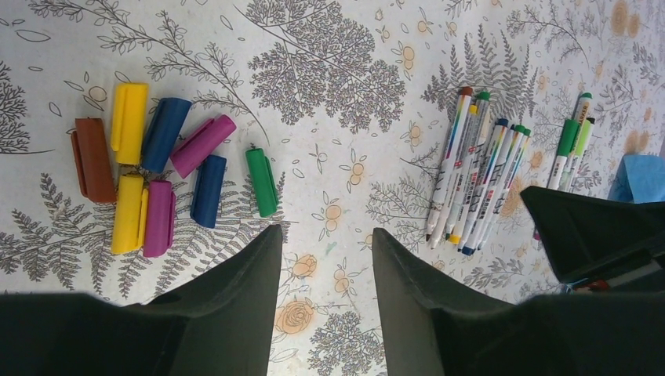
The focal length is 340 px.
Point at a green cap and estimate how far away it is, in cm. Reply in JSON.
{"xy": [571, 125], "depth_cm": 37.3}
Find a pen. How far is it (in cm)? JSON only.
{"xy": [456, 131], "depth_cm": 28.2}
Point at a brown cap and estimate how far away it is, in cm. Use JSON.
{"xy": [89, 139], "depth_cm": 15.9}
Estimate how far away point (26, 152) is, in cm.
15.6
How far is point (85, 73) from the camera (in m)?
0.161
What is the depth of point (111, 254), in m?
0.181
